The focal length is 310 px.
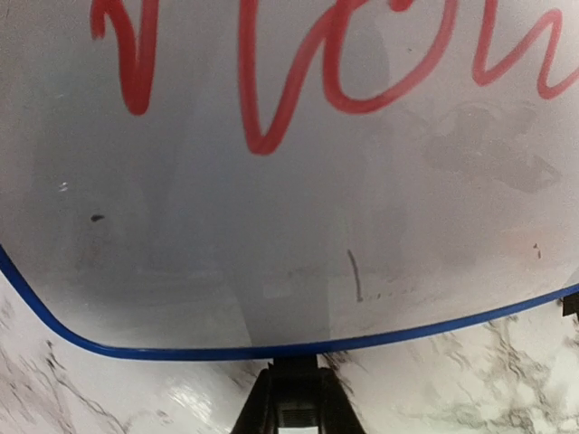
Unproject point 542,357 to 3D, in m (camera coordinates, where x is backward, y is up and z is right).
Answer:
(-0.116, -0.073, 0.133)

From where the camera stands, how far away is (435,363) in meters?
0.113

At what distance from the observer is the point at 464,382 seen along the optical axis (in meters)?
0.113

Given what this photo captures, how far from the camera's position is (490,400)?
0.368 ft

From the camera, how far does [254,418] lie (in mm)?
64

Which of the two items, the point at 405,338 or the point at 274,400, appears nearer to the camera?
the point at 274,400

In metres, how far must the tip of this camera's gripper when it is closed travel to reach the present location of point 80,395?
0.104

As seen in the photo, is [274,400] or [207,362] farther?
[207,362]

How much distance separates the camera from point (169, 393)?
0.345 feet

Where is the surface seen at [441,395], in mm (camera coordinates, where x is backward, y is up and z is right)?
(-111, -77, 66)

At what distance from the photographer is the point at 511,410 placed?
11.2cm

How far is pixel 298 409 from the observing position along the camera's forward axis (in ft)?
0.259

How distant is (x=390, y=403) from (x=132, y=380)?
0.110 m

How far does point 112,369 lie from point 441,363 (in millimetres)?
143

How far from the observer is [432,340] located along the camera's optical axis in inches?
4.50

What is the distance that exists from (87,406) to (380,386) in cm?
13.3

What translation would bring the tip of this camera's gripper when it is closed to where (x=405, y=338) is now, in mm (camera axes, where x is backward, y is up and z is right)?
(-18, 7, 43)

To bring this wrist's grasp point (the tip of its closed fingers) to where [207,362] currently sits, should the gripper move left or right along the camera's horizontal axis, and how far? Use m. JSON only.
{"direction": "left", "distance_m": 0.035}

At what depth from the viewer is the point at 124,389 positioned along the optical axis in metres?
0.104

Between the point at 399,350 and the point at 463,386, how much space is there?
0.042 metres

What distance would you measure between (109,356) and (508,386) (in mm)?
187

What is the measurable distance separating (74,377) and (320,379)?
11.3 cm

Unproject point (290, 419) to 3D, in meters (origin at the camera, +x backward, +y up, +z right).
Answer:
(-0.080, -0.060, -0.001)

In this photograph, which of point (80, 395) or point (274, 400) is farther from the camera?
point (80, 395)

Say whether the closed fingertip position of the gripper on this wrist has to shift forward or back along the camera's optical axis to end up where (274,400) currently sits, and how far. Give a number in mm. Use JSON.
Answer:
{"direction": "back", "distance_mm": 17}
